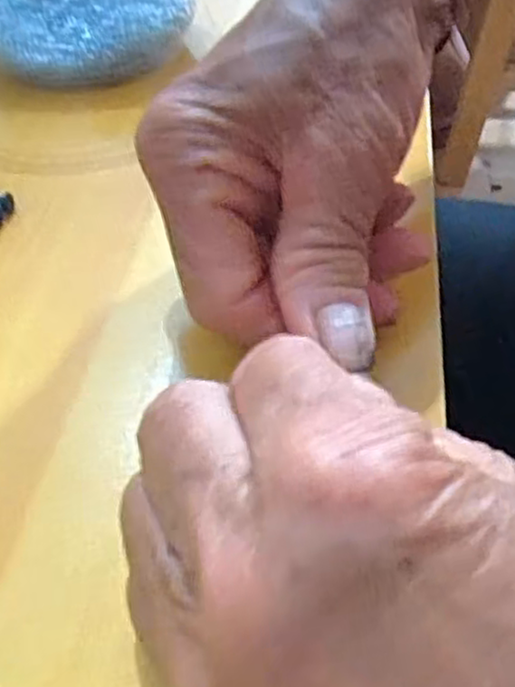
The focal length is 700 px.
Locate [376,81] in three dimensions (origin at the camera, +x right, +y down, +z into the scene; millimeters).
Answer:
(29, -63, 163)

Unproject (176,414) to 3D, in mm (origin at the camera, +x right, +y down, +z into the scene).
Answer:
(-15, 13, 134)

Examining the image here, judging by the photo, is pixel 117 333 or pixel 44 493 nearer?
pixel 44 493

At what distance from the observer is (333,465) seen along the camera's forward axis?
100 millimetres

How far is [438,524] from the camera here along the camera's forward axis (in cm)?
10.0

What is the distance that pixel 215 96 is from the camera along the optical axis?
165 millimetres

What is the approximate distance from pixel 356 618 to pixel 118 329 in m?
0.134

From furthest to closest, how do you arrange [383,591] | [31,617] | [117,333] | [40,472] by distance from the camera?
[117,333]
[40,472]
[31,617]
[383,591]

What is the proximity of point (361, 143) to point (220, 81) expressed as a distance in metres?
0.038

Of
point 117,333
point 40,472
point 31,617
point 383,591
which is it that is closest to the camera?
point 383,591

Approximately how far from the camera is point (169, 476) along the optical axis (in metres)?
0.127

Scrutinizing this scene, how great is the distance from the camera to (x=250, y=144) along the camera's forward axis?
168 mm

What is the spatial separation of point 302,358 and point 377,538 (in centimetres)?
4.4

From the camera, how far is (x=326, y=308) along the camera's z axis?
16.9 centimetres

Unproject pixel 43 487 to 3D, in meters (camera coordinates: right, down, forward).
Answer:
(-0.053, 0.035, 0.181)

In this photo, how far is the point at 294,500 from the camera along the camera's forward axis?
0.327ft

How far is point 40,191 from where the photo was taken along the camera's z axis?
260 mm

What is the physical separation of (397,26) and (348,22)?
0.013 metres

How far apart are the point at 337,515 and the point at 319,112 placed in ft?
0.335

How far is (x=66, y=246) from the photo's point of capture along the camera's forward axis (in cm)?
24.2

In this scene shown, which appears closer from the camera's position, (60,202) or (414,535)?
(414,535)

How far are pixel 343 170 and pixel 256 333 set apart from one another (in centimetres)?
4.7
